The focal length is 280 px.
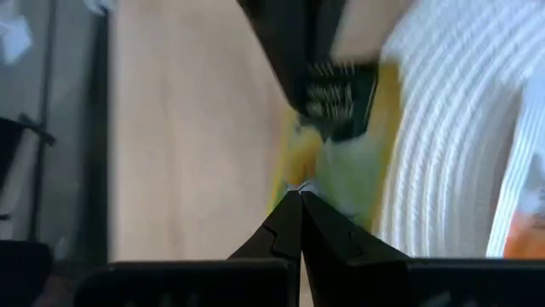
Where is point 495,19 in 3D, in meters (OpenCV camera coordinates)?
(0.100, -0.063, 0.126)

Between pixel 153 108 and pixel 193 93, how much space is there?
0.03m

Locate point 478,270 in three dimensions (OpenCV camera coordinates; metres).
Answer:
(0.026, 0.015, 0.035)

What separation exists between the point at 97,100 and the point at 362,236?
0.740 feet

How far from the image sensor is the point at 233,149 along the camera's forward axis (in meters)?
0.16

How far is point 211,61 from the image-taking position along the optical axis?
0.599 ft

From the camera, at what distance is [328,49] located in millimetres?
114

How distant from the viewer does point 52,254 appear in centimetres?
18.0

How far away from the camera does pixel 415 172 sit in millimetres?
119

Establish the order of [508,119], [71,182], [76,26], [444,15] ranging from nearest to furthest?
[508,119], [444,15], [71,182], [76,26]

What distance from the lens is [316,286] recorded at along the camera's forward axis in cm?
7.9

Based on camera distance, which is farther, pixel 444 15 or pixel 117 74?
pixel 117 74

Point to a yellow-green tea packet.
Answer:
[346,162]

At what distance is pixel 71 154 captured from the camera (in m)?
0.21

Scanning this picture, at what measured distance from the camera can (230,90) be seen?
0.562 ft

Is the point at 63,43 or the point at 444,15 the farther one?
the point at 63,43

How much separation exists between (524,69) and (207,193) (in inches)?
6.38

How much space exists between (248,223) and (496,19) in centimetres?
15.3
